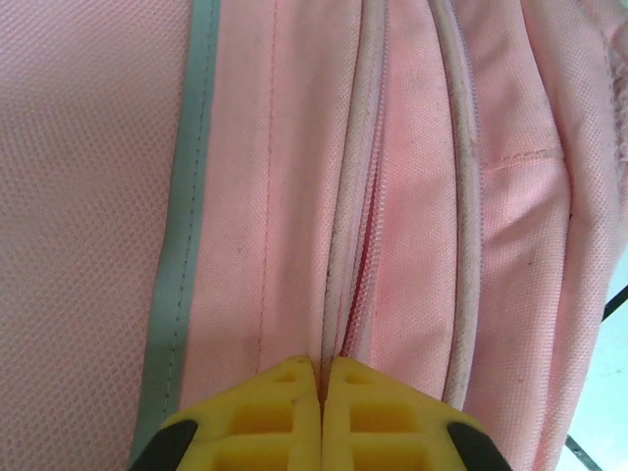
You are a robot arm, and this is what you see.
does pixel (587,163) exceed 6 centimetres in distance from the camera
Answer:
Yes.
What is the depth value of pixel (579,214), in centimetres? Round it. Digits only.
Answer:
12
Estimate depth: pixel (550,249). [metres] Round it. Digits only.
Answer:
0.12
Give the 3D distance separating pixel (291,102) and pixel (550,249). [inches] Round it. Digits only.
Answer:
4
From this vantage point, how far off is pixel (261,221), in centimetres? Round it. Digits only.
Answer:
11
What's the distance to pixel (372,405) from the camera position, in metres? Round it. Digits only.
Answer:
0.07
